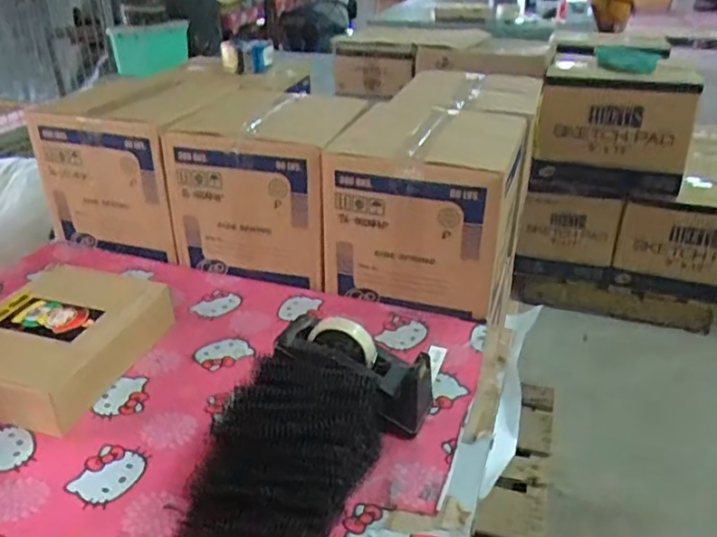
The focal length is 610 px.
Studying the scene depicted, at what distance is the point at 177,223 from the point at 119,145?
0.16 m

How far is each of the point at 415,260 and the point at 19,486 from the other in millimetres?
601

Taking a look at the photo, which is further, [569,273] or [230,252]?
[569,273]

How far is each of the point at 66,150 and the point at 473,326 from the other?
2.472 ft

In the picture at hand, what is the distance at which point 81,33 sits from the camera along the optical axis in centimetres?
242.2

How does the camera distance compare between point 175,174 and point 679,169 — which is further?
point 679,169

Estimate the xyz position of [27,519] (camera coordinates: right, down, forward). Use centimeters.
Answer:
(-35.1, 26.7, 65.2)

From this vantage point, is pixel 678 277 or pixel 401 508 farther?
pixel 678 277

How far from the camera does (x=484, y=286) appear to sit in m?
0.97

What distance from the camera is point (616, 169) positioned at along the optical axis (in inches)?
80.71

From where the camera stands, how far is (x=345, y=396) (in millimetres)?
700

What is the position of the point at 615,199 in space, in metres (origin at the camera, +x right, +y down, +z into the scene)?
(0.872, -0.235, 2.085)

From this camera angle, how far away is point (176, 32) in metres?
2.20

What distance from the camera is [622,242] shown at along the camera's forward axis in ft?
6.89

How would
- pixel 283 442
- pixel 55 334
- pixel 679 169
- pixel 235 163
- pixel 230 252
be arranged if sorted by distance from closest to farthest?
pixel 283 442 < pixel 55 334 < pixel 235 163 < pixel 230 252 < pixel 679 169

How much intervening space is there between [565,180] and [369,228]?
4.225 feet

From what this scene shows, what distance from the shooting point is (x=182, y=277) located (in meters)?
1.07

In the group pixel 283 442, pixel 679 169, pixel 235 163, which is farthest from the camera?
pixel 679 169

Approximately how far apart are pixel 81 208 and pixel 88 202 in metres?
0.02

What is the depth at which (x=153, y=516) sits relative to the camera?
659mm

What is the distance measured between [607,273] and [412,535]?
1.72 meters

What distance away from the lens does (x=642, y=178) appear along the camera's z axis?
205.9cm

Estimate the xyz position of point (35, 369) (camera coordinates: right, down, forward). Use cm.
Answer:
(-39.5, 12.4, 75.2)
